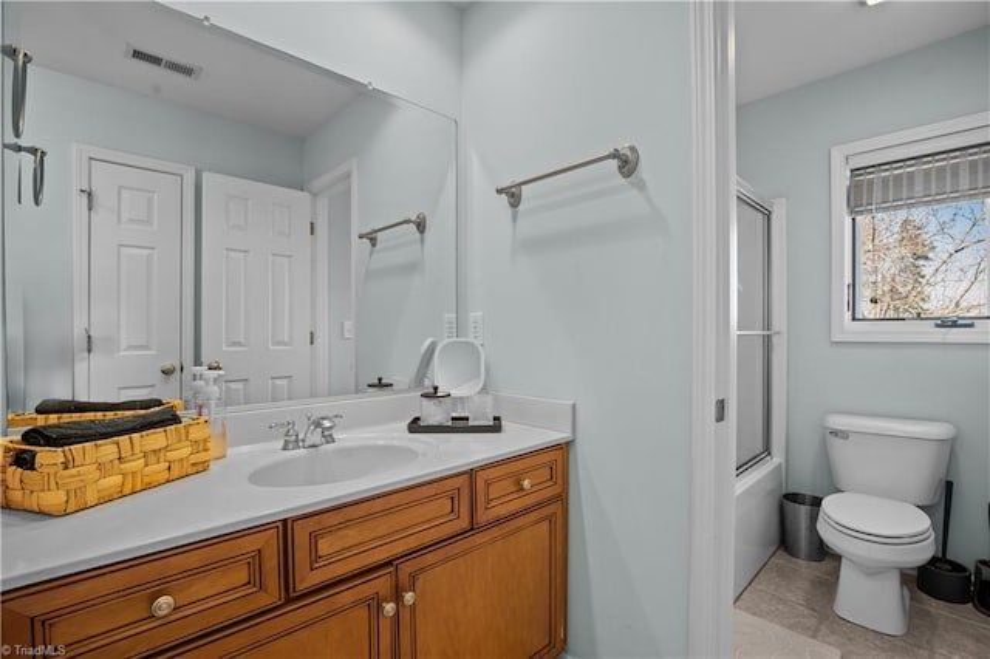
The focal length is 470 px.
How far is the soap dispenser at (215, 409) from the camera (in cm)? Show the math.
Opposite edges: (213, 369), (218, 459)
Real size ≈ 23.1 cm
Size in pixels = sqrt((218 - 213)^2 + (459 - 369)^2) = 90 px
Depth = focal length * real size / size in pixels = 470 * 23.1 / 90 = 120.6 cm
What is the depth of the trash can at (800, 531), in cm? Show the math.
Opposite edges: (800, 492), (804, 560)
Real size ≈ 34.4 cm
Size in pixels = sqrt((804 - 800)^2 + (560 - 492)^2) = 68 px
Depth = focal length * real size / size in pixels = 470 * 34.4 / 68 = 237.8 cm
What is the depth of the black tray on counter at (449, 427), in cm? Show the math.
Opposite edges: (406, 425), (502, 424)
Real size ≈ 31.1 cm
Size in pixels = sqrt((502 - 406)^2 + (425 - 424)^2) = 96 px
Depth = focal length * real size / size in pixels = 470 * 31.1 / 96 = 152.3 cm
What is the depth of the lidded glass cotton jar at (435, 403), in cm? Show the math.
Opposite edges: (435, 385), (435, 426)
Real size ≈ 13.7 cm
Size in pixels = 426 - 385 = 41 px
Depth = focal length * real size / size in pixels = 470 * 13.7 / 41 = 157.0 cm
